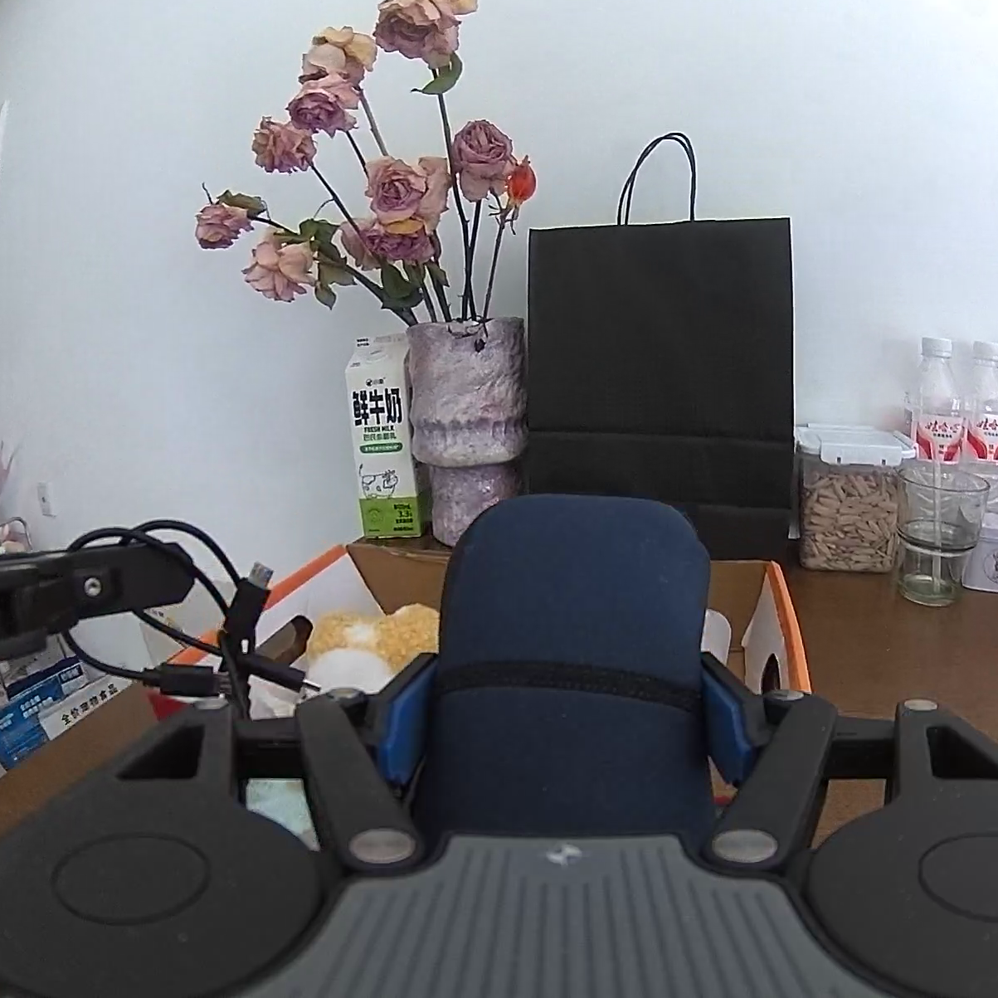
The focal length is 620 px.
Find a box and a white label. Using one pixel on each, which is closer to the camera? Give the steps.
Box: pixel (391, 498), depth ≈ 69.0 cm
White label: pixel (990, 438), depth ≈ 51.4 cm
Compare the depths: 51.4 < 69.0
Closer: white label
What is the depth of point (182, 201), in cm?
77.2
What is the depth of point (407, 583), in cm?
47.0
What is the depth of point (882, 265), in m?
0.544
